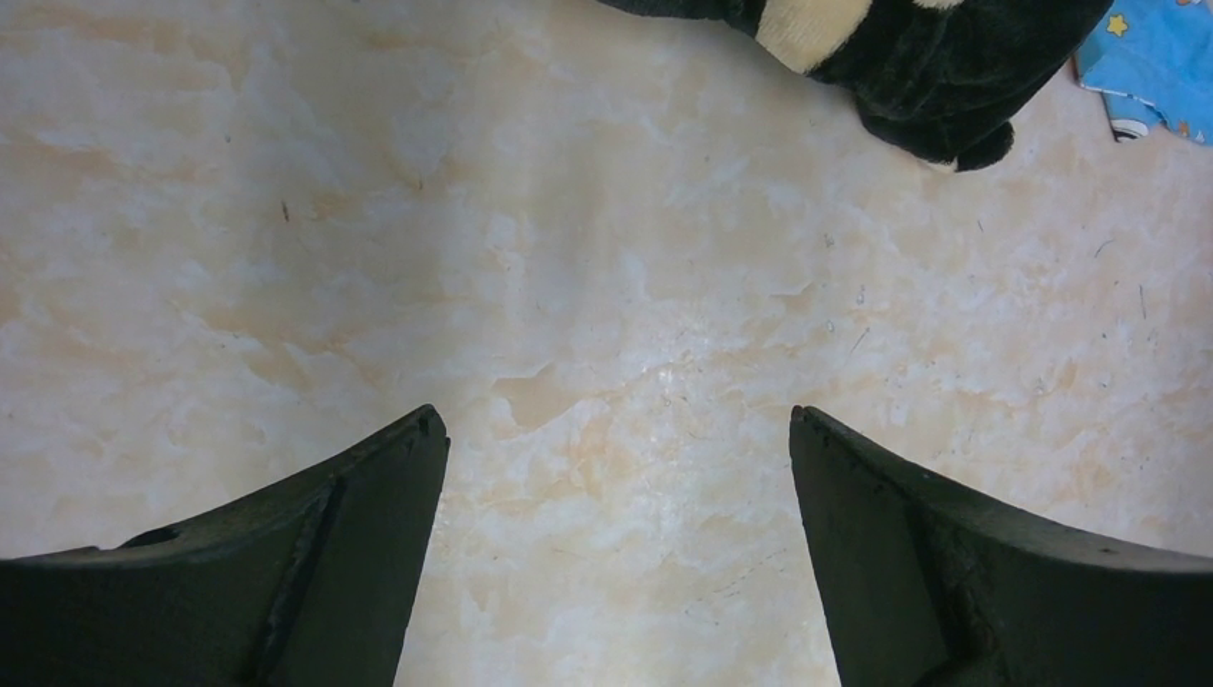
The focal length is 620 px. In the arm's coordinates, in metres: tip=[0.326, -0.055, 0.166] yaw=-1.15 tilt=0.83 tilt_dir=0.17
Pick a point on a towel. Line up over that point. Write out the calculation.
Towel: at (1143, 57)
Spot straight below the gripper: (532, 360)
Gap right in the image ≈ 0.364 m
Gap up in the image ≈ 0.175 m
Image right, in the arm's axes = (cos(yaw), sin(yaw)) = (cos(-1.15), sin(-1.15)) = (0.408, -0.913)
Image up, in the arm's axes = (-sin(yaw), cos(yaw)) = (0.913, 0.408)
Move = gap right * image right + gap up * image up = 0.364 * (0.408, -0.913) + 0.175 * (0.913, 0.408) = (0.308, -0.261) m
Goal = tip + move = (0.326, -0.055) + (0.308, -0.261) = (0.634, -0.316) m
Length of the move = sqrt(0.308^2 + (-0.261)^2) = 0.404 m
Already lined up (within 0.02 m)? 0.404 >= 0.02, so no
